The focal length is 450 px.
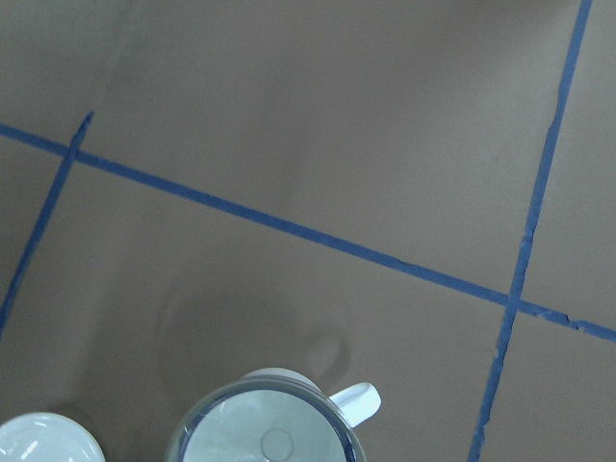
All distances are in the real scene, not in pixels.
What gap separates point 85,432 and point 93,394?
0.029 meters

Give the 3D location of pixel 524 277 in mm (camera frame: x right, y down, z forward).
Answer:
(182, 38, 376)

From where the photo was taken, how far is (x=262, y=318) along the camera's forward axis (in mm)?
368

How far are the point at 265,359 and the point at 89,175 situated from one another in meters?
0.218

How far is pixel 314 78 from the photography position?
40.1 cm

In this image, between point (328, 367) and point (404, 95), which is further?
point (404, 95)

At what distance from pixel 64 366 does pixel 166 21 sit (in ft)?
1.026

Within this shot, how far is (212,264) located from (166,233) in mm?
47

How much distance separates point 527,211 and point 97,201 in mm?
369

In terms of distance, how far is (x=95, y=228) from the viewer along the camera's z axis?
378mm

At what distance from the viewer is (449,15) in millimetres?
410

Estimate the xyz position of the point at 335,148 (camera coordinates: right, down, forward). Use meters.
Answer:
(0.024, -0.074, 0.391)

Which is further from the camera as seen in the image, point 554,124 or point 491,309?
point 554,124

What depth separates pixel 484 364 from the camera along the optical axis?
365 millimetres

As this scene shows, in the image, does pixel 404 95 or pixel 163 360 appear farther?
pixel 404 95

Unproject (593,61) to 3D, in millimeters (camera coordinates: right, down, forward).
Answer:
(260, -157, 405)

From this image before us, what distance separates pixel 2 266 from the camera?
37.4cm

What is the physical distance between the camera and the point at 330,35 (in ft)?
1.335

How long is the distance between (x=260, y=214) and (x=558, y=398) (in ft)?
0.943

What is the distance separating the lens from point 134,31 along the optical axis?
0.407 m

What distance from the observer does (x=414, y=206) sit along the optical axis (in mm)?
384
